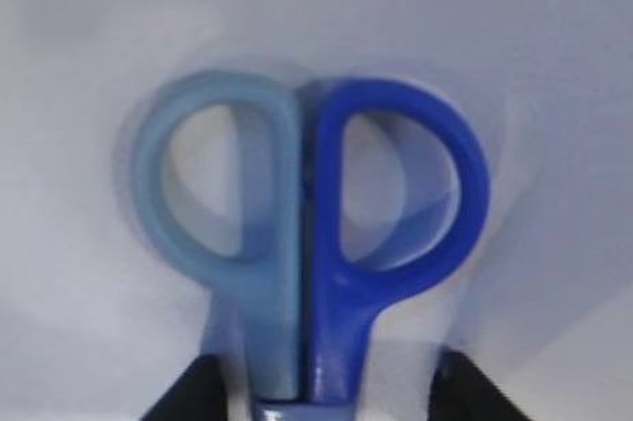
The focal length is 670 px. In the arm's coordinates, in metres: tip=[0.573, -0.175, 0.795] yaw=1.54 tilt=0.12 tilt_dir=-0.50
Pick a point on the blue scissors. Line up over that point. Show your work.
Blue scissors: pixel (308, 274)
Going straight down, the gripper lands at: (324, 373)
Offset right in the picture ≈ -0.002 m
Offset up in the picture ≈ 0.024 m
Picture right, in the arm's axes = (cos(yaw), sin(yaw)) = (cos(1.54), sin(1.54)) = (0.031, 1.000)
Picture up, in the arm's axes = (-sin(yaw), cos(yaw)) = (-1.000, 0.031)
Move = offset right * picture right + offset up * picture up = -0.002 * (0.031, 1.000) + 0.024 * (-1.000, 0.031) = (-0.024, -0.001) m
Target = tip + move = (0.573, -0.175) + (-0.024, -0.001) = (0.549, -0.176) m
Distance to move = sqrt((-0.024)^2 + (-0.001)^2) = 0.024 m
Lined up to begin with (within 0.02 m)? 0.024 >= 0.02, so no
